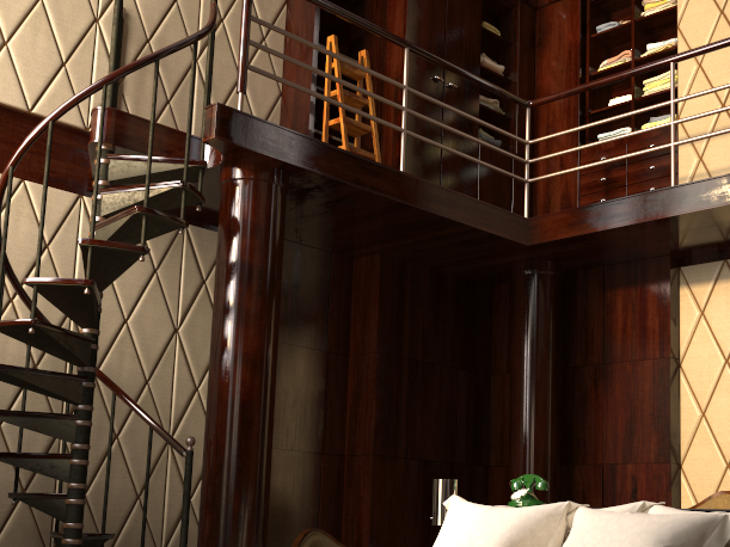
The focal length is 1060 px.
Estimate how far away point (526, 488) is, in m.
4.11
